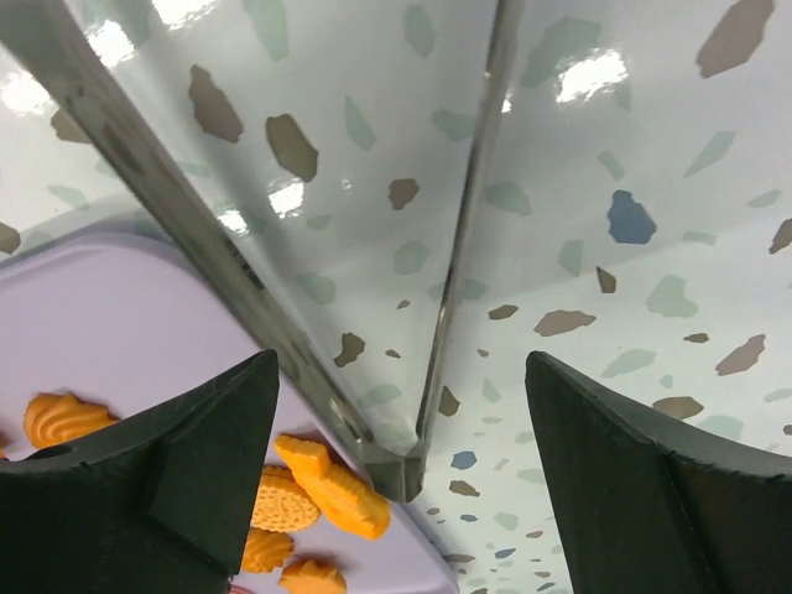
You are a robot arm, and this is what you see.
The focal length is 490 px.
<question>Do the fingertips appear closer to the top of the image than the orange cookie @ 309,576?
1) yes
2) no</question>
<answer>1</answer>
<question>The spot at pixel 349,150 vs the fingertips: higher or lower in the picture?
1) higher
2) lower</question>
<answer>1</answer>
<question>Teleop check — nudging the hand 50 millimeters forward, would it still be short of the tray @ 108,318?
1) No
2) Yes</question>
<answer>1</answer>
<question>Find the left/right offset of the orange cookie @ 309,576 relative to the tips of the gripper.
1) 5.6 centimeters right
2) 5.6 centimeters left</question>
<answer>2</answer>
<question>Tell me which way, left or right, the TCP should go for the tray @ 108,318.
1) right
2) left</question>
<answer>2</answer>
